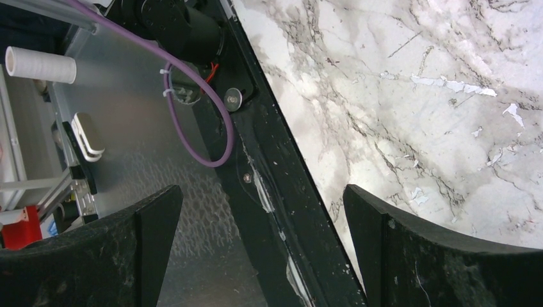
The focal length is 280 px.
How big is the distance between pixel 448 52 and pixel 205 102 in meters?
0.29

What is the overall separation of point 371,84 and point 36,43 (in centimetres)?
72.9

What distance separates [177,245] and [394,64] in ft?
1.30

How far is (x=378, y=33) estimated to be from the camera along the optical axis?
0.26 meters

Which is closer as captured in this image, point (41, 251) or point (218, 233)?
point (41, 251)

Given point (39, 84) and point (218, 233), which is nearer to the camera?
point (218, 233)

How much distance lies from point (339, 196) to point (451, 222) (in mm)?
99

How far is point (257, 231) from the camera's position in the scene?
34.4 centimetres

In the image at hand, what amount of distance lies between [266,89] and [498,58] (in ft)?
0.71

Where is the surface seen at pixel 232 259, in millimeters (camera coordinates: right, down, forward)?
(-56, 141, 372)

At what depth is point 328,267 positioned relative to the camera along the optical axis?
0.29 m

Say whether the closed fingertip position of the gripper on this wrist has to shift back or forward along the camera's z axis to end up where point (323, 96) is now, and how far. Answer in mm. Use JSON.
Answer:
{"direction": "forward", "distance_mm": 140}

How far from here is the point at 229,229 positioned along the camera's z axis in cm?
37.1

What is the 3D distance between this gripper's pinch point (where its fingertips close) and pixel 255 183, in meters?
0.19

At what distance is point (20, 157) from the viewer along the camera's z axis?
1586 millimetres

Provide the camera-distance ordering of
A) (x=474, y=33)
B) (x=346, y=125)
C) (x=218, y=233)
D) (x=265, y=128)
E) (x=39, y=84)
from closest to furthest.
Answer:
1. (x=474, y=33)
2. (x=346, y=125)
3. (x=265, y=128)
4. (x=218, y=233)
5. (x=39, y=84)

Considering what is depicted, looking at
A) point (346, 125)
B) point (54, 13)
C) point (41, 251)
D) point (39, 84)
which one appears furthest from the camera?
point (39, 84)

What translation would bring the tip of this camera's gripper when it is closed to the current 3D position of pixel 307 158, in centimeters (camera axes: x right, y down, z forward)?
(4.4, -1.5, 15.3)

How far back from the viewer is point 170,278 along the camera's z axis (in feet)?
1.49

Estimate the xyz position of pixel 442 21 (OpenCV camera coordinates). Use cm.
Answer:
(14.0, -11.1, 22.6)

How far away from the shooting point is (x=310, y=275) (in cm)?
30.7

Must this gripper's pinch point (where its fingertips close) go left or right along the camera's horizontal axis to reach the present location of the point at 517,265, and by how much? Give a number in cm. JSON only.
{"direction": "right", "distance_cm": 4.8}

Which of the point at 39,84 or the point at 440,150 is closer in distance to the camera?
the point at 440,150

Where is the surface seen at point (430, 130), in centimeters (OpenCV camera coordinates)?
(13.4, -2.2, 23.5)

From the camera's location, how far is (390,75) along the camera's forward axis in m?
0.25

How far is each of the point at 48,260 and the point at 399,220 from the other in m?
0.10

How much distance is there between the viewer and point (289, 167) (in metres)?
0.32
